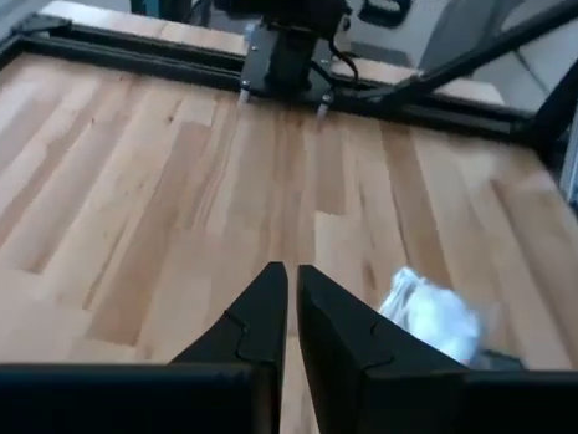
Figure out whether pixel (4, 152) or pixel (167, 277) is nearer the camera.
Out of pixel (167, 277) and pixel (4, 152), closest to the camera is pixel (167, 277).
Given pixel (60, 285) and pixel (170, 217), return the one closer to the camera.
From the camera's viewpoint, the closer of pixel (60, 285) and pixel (170, 217) is pixel (60, 285).
Depth estimate for pixel (213, 112), please.
Seen from the camera, pixel (213, 112) lies at a depth of 0.505 m.
